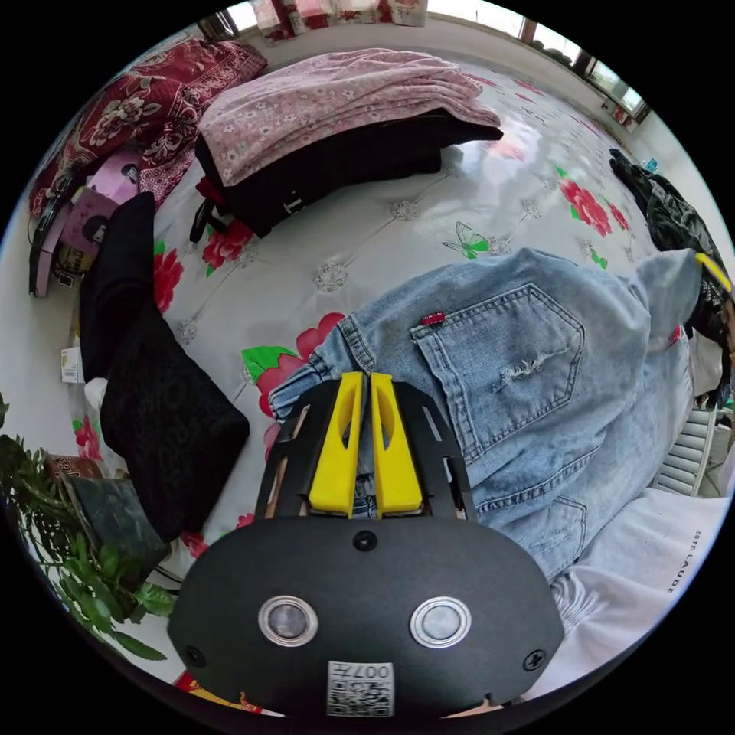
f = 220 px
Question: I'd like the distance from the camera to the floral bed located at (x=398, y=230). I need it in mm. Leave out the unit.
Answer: 206

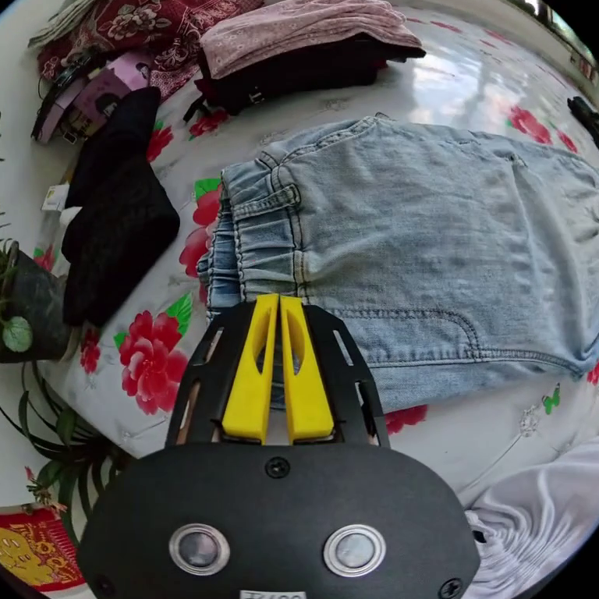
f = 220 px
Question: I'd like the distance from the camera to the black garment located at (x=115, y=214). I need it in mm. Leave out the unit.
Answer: 243

